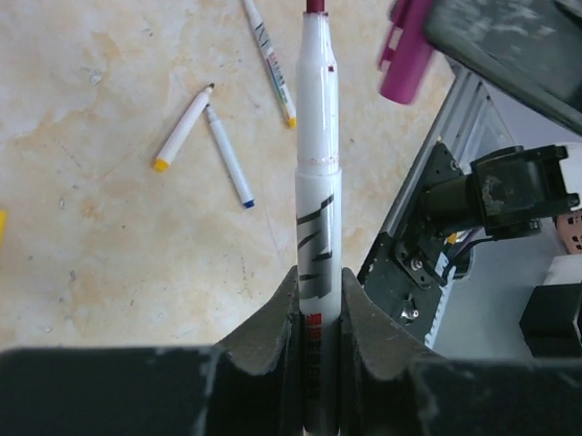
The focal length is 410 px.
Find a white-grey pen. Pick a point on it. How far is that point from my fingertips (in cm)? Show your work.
Where the fingertips would meet: pixel (322, 278), depth: about 14.9 cm
White-grey pen: pixel (223, 142), depth: about 31.3 cm
Forward = object depth - fingertip depth = 31.3 - 14.9 = 16.4 cm
Right of the fingertips: about -7.5 cm
Down from the fingertips: about -8.3 cm
Distance = sqrt(forward^2 + right^2 + down^2) = sqrt(16.4^2 + (-7.5)^2 + (-8.3)^2) = 19.9 cm
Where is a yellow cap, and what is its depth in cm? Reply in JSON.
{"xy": [161, 165], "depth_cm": 27.5}
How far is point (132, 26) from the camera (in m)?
0.285
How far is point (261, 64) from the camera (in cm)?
36.1
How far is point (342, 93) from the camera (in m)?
0.431
